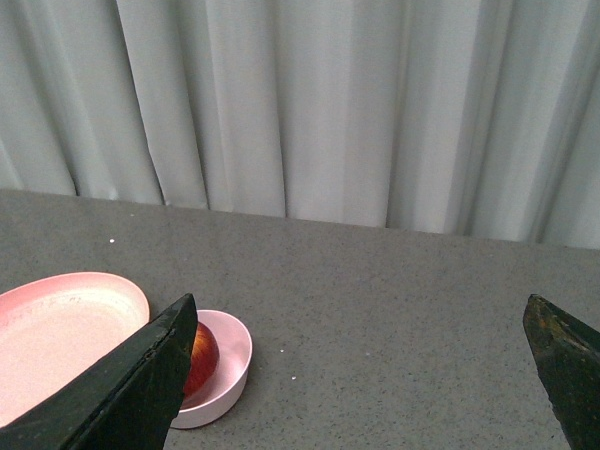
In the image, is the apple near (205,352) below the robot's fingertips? Yes.
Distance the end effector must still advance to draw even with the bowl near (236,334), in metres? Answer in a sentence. Only counting the approach direction, the bowl near (236,334) is forward of the fingertip plane by 0.232 m.
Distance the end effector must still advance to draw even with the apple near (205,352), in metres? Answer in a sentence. Only counting the approach direction, the apple near (205,352) is forward of the fingertip plane by 0.181 m.
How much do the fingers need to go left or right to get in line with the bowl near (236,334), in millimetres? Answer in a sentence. Seen from the wrist camera, the bowl near (236,334) is offset from the fingertips by 100 mm left.
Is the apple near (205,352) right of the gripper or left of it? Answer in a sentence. To line up with the apple near (205,352), the gripper must shift left.
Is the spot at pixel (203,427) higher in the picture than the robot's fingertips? No.
